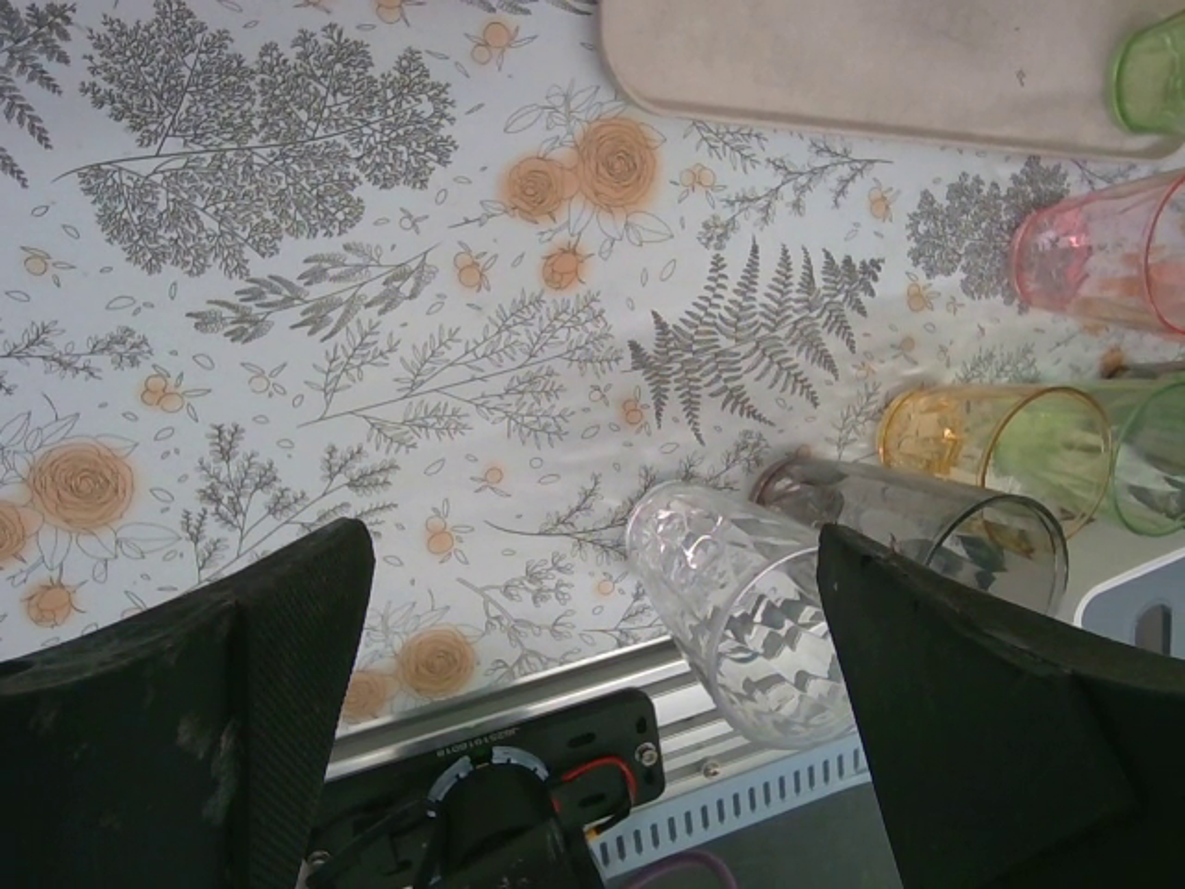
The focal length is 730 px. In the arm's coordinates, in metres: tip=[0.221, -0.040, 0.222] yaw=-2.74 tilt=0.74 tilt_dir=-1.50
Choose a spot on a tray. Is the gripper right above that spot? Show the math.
Tray: at (1006, 75)
Spot straight below the gripper: (467, 410)
Error right in the picture: about 0.302 m
Error up in the picture: about 0.177 m
Picture right, in the arm's axes = (cos(yaw), sin(yaw)) = (cos(-2.74), sin(-2.74)) = (-0.920, -0.391)
Picture up, in the arm's axes = (-sin(yaw), cos(yaw)) = (0.391, -0.920)
Move = error right * picture right + error up * picture up = 0.302 * (-0.920, -0.391) + 0.177 * (0.391, -0.920) = (-0.209, -0.281) m
Target = tip + move = (0.221, -0.040) + (-0.209, -0.281) = (0.012, -0.321) m
Distance to move = sqrt((-0.209)^2 + (-0.281)^2) = 0.350 m
Lined up (within 0.02 m)? 0.350 >= 0.02, so no
